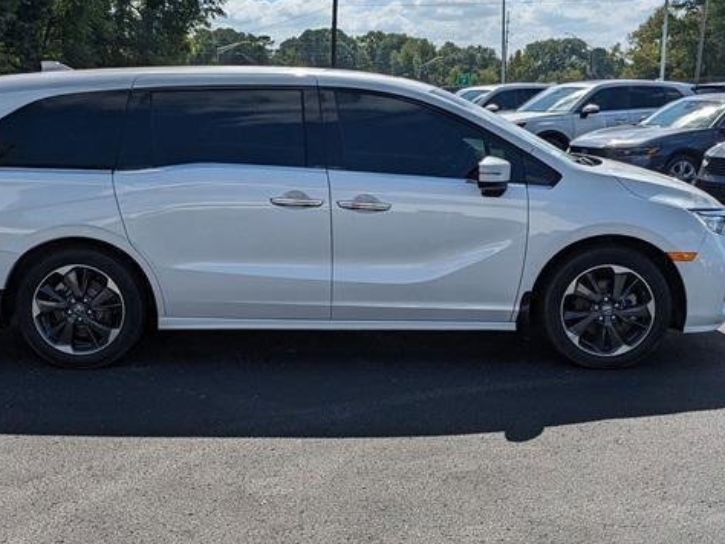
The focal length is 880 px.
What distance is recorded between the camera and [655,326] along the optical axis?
5.33 meters

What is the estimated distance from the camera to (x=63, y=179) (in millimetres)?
5060

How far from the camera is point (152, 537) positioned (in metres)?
3.35

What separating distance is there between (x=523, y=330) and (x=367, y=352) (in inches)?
38.7

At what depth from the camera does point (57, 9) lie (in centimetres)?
4455

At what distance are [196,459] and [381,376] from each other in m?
1.48

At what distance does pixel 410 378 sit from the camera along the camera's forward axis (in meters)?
5.21

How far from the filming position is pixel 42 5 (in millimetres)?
41823

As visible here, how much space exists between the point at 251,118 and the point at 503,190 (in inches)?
60.5

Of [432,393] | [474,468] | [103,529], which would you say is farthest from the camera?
[432,393]

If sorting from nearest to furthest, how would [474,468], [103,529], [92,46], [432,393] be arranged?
[103,529], [474,468], [432,393], [92,46]

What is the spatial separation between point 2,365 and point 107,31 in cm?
4679

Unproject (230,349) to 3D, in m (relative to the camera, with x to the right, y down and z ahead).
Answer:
(-0.85, 0.50, 5.69)

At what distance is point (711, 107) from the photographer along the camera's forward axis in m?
13.8

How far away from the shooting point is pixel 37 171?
16.7 ft

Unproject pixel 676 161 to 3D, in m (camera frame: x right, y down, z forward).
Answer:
(4.54, -1.61, 12.95)

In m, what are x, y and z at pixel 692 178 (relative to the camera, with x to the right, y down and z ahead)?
(4.70, -1.35, 12.82)

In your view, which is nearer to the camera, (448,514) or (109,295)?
(448,514)

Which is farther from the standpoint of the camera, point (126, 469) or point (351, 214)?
point (351, 214)

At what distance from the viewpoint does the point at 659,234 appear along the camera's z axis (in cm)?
524

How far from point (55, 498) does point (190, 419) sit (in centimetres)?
98

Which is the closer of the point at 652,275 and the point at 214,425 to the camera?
the point at 214,425

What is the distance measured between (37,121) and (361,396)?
98.4 inches
